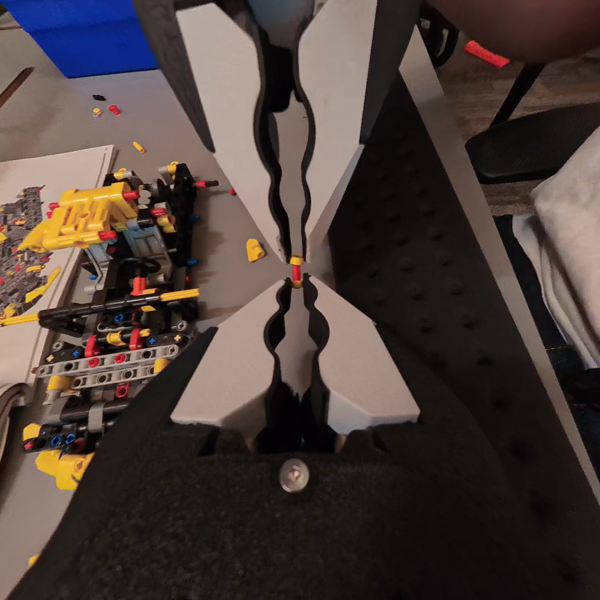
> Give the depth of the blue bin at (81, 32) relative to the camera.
321 millimeters
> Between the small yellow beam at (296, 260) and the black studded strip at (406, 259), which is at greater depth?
the black studded strip
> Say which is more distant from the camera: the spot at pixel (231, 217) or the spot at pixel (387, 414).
the spot at pixel (231, 217)
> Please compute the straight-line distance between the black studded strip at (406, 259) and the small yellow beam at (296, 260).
79 millimeters
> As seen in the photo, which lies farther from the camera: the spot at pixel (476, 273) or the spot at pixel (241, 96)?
the spot at pixel (476, 273)
